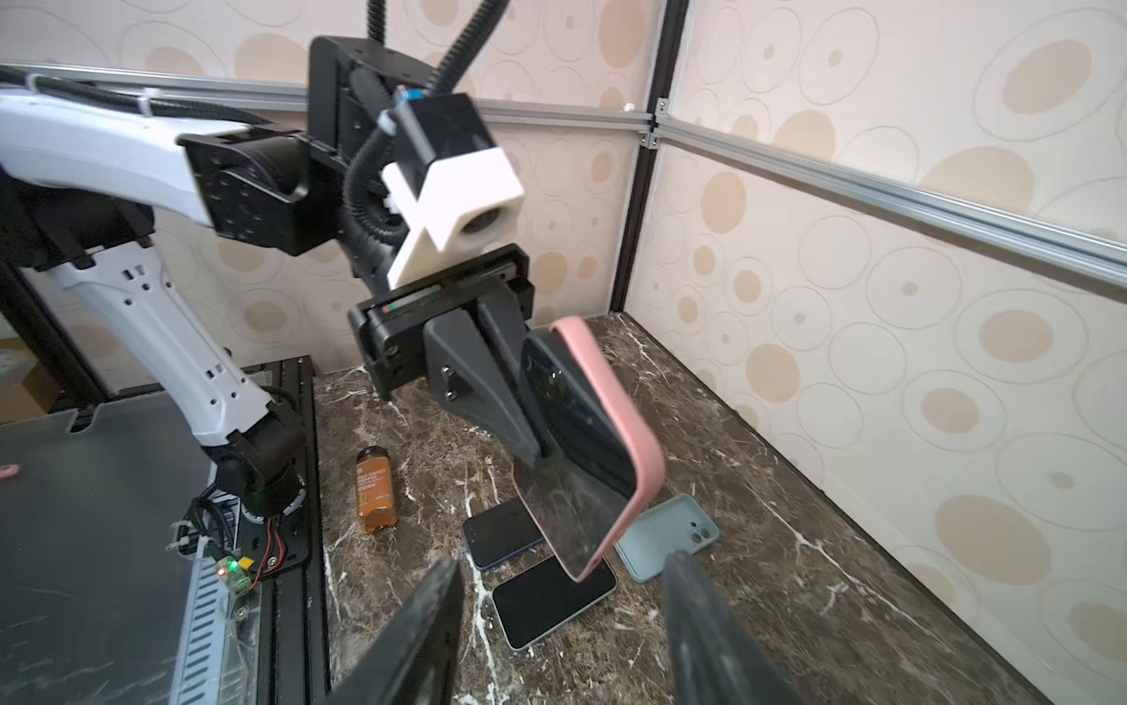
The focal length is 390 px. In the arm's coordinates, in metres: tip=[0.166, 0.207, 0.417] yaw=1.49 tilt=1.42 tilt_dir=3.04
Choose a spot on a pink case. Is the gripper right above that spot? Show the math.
Pink case: at (635, 434)
Going straight down, the gripper lands: below the picture
Offset right in the picture ≈ 0.025 m
Offset up in the picture ≈ 0.042 m
Picture right, in the arm's axes = (cos(yaw), sin(yaw)) = (cos(1.49), sin(1.49)) = (0.081, 0.997)
Picture up, in the arm's axes = (-sin(yaw), cos(yaw)) = (-0.997, 0.081)
Move = offset right × picture right + offset up × picture up = 0.025 × (0.081, 0.997) + 0.042 × (-0.997, 0.081) = (-0.040, 0.028) m
Goal = tip + move = (0.166, 0.207) + (-0.040, 0.028) = (0.126, 0.235) m
Length of the move = √((-0.040)² + 0.028²) = 0.049 m
Lined up (within 0.02 m)? 0.049 ≥ 0.02, so no
